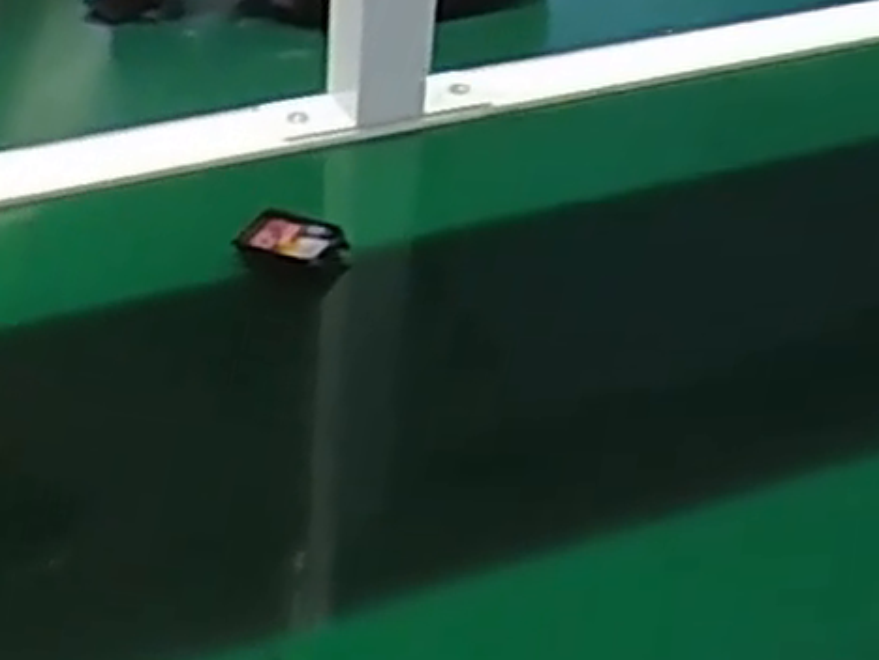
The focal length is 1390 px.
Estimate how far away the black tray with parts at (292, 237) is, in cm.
63.7
